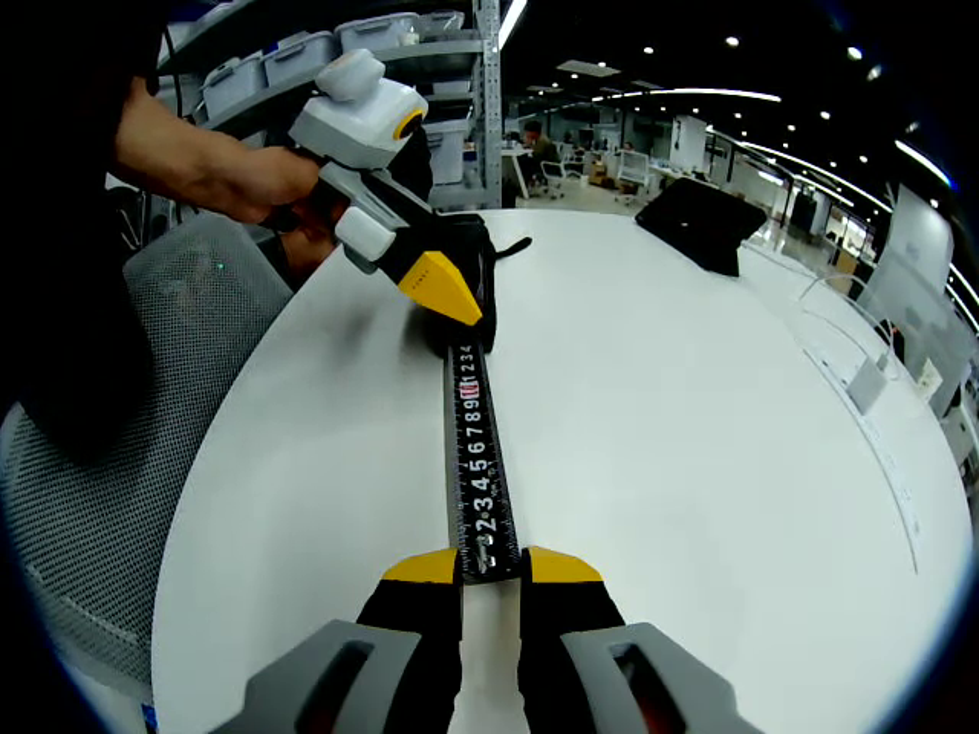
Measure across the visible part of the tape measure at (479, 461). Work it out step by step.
Actual size ≈ 2.4 cm
Endpoints: (448, 467), (501, 457)
Apparent size = √((501 − 448)² + (467 − 457)²) = 54 px
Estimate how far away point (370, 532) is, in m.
0.132
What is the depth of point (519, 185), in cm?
315.2
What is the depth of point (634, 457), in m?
0.159
